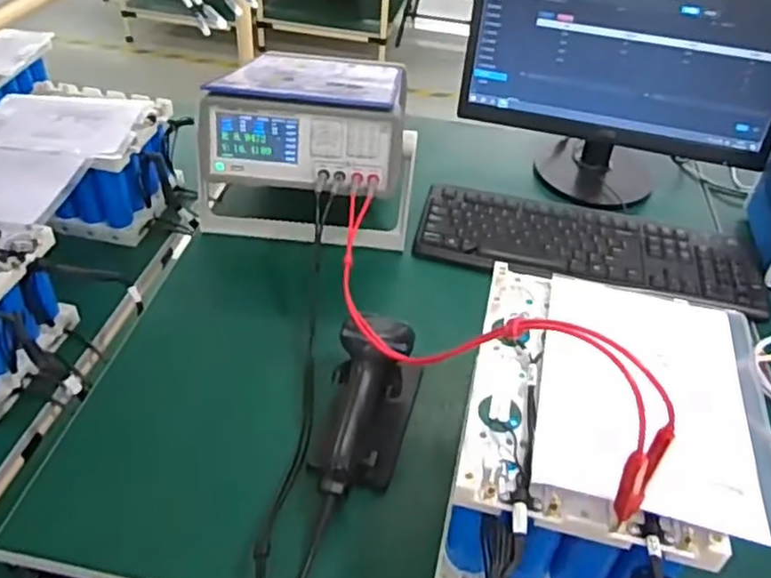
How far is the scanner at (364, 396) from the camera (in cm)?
62.4
